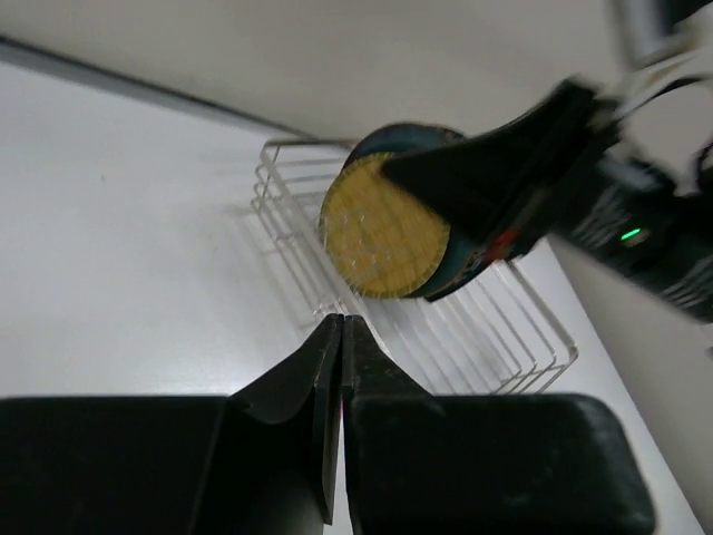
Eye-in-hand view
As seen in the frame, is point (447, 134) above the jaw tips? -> Yes
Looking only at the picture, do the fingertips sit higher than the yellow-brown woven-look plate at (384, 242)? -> No
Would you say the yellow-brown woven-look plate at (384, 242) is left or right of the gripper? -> Right
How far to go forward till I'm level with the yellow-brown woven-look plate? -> 28.9 centimetres
